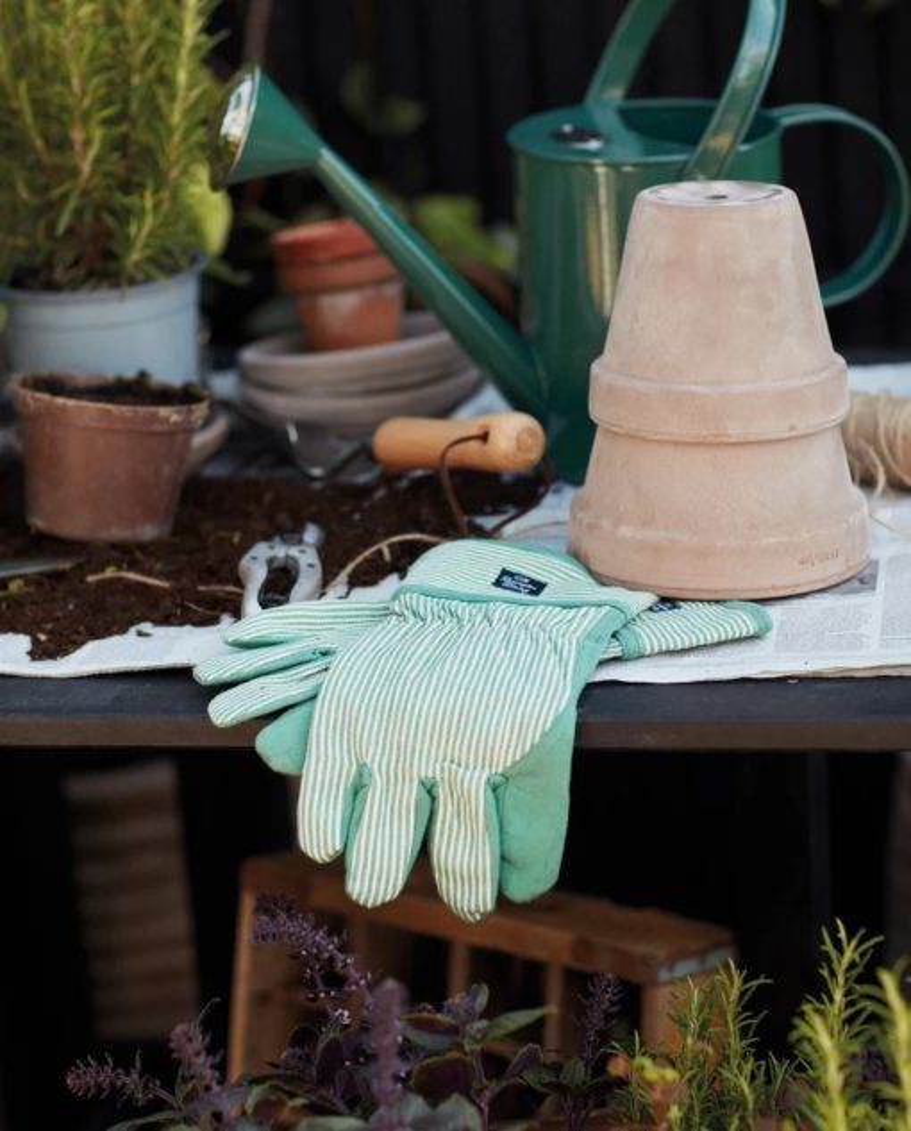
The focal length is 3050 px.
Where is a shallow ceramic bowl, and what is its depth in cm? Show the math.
Location: (363, 404)
Endpoints: (242, 402), (476, 388)
Size in the image = sqrt((476 - 242)**2 + (402 - 388)**2) = 234 px
True size ~ 14.9 cm
Depth = focal length * true size / size in the image = 3050 * 14.9 / 234 = 194.2 cm
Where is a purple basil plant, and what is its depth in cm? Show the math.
Location: (363, 1056)
Endpoints: (74, 1067), (604, 1046)
Size in the image = sqrt((604 - 74)**2 + (1067 - 1046)**2) = 530 px
True size ~ 25.7 cm
Depth = focal length * true size / size in the image = 3050 * 25.7 / 530 = 147.9 cm
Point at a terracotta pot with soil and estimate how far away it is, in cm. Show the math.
Location: (104, 452)
Endpoints: (24, 458), (188, 447)
Size in the image = sqrt((188 - 24)**2 + (458 - 447)**2) = 164 px
True size ~ 9.6 cm
Depth = focal length * true size / size in the image = 3050 * 9.6 / 164 = 178.5 cm
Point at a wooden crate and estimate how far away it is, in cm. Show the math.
Location: (465, 946)
Endpoints: (236, 949), (733, 946)
Size in the image = sqrt((733 - 236)**2 + (949 - 946)**2) = 497 px
True size ~ 30.0 cm
Depth = focal length * true size / size in the image = 3050 * 30.0 / 497 = 184.1 cm
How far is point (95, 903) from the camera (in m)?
2.35
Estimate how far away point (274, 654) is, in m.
1.57
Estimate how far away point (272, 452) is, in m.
1.99
